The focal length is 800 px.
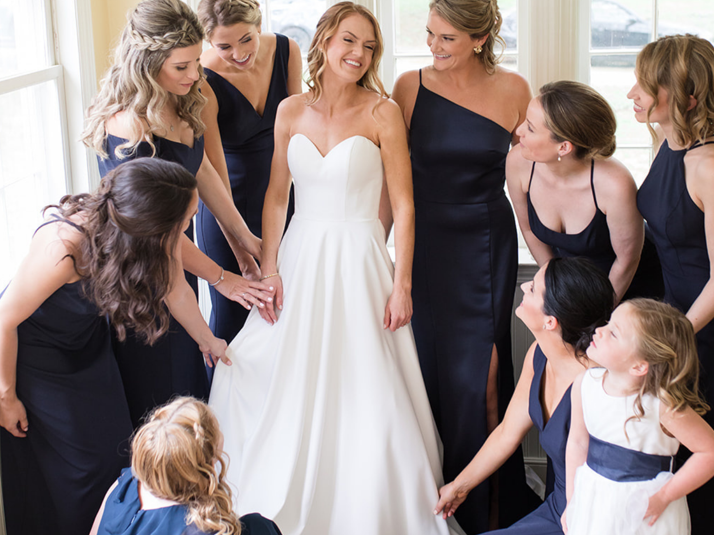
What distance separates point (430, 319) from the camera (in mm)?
2825

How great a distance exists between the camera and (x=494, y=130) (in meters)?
2.68

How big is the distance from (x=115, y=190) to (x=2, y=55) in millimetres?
1130

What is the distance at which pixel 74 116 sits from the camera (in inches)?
123

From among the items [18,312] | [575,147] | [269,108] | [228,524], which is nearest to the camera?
[228,524]

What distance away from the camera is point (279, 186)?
2640mm

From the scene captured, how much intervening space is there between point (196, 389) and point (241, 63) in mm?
1134

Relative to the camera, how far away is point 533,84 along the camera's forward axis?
317 centimetres

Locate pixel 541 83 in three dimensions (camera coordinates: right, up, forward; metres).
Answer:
(0.73, 0.73, 3.16)

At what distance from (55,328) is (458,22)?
1508mm

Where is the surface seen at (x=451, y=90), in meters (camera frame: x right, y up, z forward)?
(0.32, 0.60, 2.71)

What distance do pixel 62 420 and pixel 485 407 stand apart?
139 cm

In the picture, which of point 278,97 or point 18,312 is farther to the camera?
point 278,97

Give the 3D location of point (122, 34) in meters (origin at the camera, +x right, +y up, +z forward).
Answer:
(-0.70, 0.70, 2.39)

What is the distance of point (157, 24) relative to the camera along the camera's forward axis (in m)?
2.31

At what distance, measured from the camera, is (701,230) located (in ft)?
7.42

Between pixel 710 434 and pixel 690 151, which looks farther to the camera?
pixel 690 151

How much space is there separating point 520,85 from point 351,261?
86 centimetres

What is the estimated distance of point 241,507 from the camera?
2450 millimetres

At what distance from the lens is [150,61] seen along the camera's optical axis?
233cm

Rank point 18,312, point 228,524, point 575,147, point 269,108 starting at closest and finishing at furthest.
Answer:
1. point 228,524
2. point 18,312
3. point 575,147
4. point 269,108

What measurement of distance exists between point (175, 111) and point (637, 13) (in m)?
1.94

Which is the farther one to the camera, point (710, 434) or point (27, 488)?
point (27, 488)
